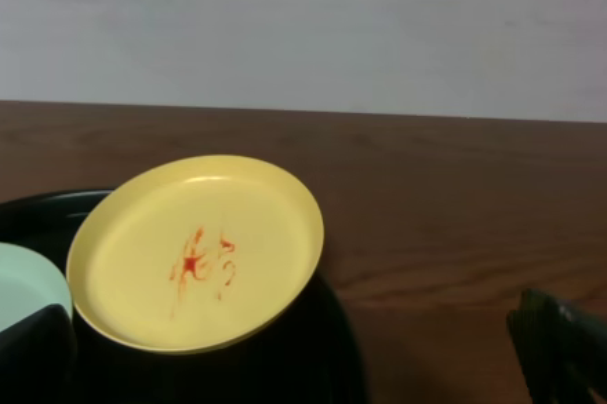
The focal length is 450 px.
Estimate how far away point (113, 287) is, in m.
0.305
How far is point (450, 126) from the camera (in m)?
0.586
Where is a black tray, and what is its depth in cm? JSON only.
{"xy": [286, 374], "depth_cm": 26.2}
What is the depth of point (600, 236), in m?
0.394
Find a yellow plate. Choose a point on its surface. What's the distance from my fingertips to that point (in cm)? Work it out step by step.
Where the fingertips would meet: pixel (279, 334), depth ≈ 9.5 cm
Yellow plate: pixel (196, 247), depth ≈ 33.1 cm
Ahead = object depth - fingertip depth = 33.1 - 9.5 = 23.6 cm
Right of the fingertips ≈ -6.1 cm
Down from the fingertips ≈ 2.2 cm
Distance = √(ahead² + right² + down²) = √(23.6² + (-6.1)² + 2.2²) = 24.5 cm
